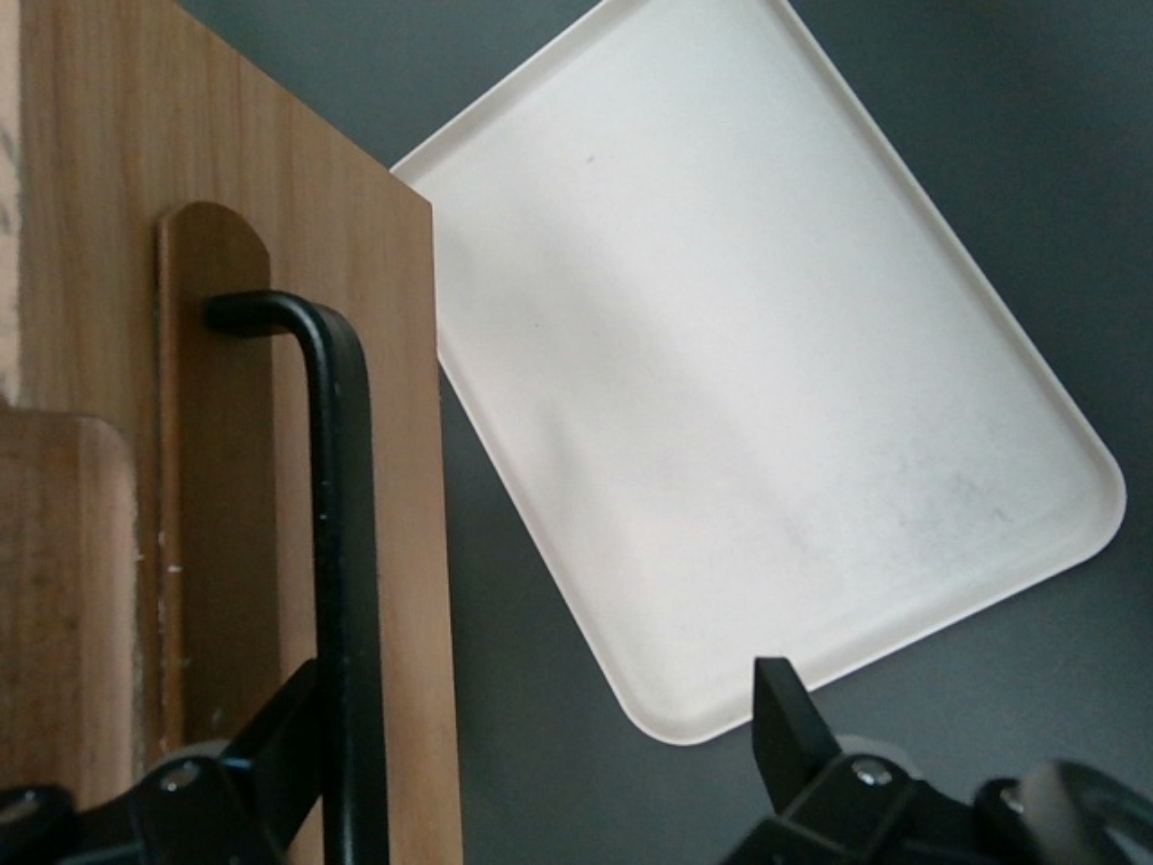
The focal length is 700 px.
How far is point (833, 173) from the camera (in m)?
0.362
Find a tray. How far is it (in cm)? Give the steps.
Pixel: (775, 431)
Endpoints: (498, 466), (947, 225)
Size in the image = √((947 − 498)² + (466 − 225)²) = 510 px
Physical size ≈ 27.0 cm
Distance from the camera = focal length × physical size ÷ size in the image = 700 × 27.0 ÷ 510 = 37.1 cm
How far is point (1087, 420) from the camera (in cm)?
31.9
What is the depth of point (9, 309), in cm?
11.7
